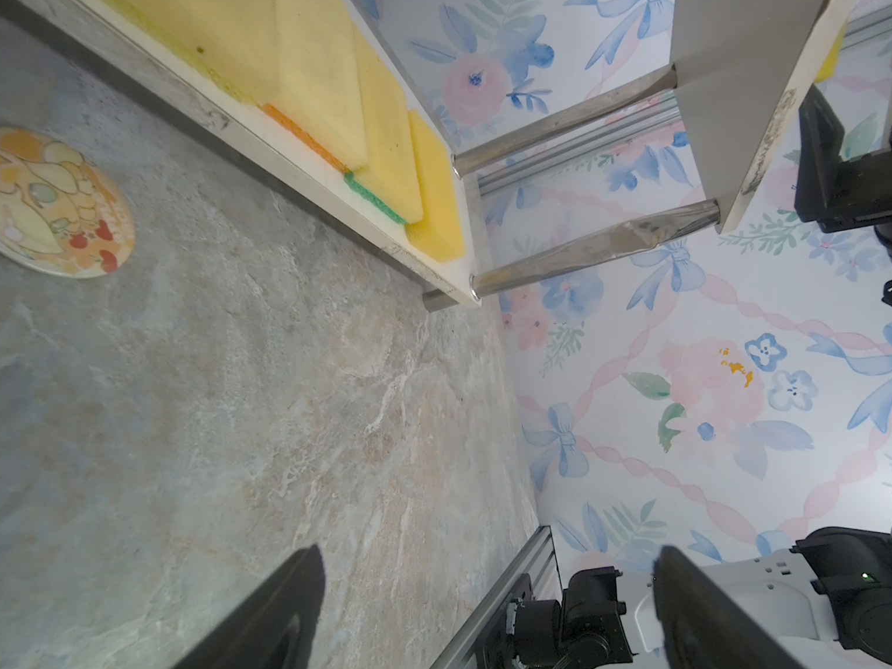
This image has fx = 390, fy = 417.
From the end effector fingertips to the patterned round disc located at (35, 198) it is 22 cm.
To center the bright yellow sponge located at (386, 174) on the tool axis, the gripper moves 7 cm to the left and 6 cm up.
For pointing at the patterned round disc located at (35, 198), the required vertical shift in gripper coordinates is up.
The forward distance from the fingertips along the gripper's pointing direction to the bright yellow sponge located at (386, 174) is 23 cm.
